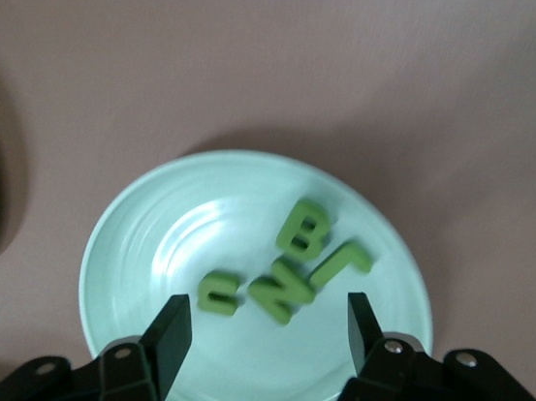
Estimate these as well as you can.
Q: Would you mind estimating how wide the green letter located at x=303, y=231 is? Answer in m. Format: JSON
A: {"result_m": 0.023}
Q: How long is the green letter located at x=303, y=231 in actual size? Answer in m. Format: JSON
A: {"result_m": 0.035}
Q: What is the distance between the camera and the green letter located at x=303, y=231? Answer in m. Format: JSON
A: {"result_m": 0.216}
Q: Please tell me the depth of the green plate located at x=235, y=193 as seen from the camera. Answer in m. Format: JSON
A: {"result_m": 0.222}
